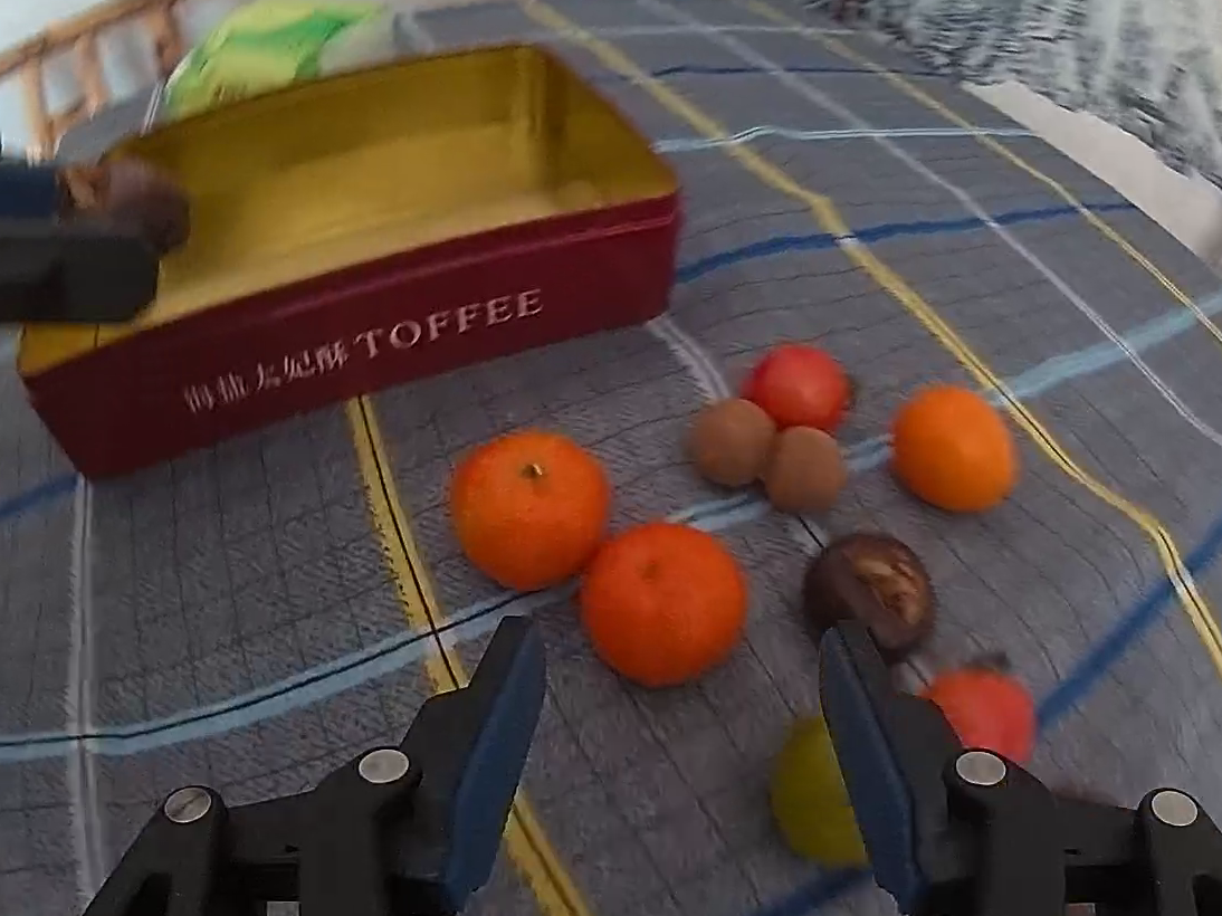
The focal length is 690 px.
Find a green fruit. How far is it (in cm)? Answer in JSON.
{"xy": [809, 793], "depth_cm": 13.0}
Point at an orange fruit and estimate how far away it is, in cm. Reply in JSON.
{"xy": [530, 496], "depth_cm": 16.1}
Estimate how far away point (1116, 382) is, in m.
0.270
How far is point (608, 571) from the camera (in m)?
0.158
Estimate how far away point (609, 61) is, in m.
0.419
